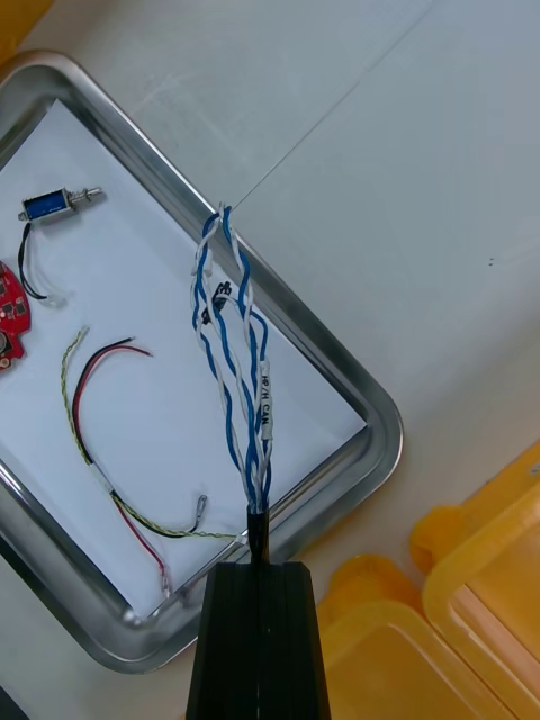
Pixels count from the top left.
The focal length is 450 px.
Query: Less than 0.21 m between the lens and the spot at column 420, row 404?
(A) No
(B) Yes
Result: A
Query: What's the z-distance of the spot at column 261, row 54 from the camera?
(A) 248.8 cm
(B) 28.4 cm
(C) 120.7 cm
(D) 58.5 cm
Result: B
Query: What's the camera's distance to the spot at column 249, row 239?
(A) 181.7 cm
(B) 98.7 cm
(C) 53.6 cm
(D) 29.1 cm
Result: D
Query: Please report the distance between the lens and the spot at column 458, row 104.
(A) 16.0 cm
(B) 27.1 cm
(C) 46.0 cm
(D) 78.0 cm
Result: B
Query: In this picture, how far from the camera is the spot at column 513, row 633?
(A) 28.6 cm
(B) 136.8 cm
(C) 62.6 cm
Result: A
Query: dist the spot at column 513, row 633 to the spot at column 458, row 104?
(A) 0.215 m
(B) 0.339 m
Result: B
